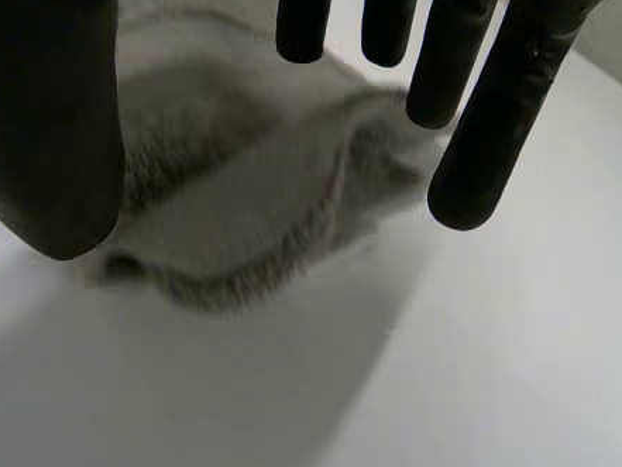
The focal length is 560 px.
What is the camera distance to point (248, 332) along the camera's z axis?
0.521 feet

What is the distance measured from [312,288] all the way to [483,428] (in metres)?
0.071

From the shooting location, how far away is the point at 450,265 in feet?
0.716

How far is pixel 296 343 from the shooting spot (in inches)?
6.48

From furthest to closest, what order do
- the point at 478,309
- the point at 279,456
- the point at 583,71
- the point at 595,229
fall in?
the point at 583,71 > the point at 595,229 > the point at 478,309 > the point at 279,456

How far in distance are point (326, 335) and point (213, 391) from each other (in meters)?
0.041

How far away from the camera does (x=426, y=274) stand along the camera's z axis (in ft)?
0.681

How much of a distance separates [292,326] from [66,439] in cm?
6.8

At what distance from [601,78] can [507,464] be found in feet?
1.775

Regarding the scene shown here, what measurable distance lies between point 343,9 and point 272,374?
0.270 meters

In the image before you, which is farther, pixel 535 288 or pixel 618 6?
pixel 618 6

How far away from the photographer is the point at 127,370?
13.8 centimetres

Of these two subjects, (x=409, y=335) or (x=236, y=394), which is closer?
(x=236, y=394)

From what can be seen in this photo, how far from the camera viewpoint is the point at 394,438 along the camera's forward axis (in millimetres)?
164

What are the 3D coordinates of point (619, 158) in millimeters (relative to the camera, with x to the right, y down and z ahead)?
(229, -56, 416)

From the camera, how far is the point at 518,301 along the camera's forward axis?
0.743ft

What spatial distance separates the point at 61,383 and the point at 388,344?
98mm

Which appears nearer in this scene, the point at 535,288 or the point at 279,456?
the point at 279,456

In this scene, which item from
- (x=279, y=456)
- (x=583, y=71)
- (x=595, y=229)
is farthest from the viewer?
(x=583, y=71)

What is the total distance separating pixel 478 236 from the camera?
0.794 ft

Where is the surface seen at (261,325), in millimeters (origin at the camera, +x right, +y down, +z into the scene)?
(-14, 27, 162)

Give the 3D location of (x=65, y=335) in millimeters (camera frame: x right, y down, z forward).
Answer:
(-60, 25, 135)

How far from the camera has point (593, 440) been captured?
0.665ft
